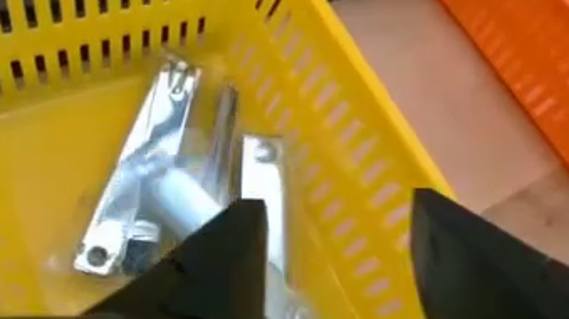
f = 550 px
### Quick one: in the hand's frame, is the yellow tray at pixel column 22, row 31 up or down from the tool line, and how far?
up 0.024 metres

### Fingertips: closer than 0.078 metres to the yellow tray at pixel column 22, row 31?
no

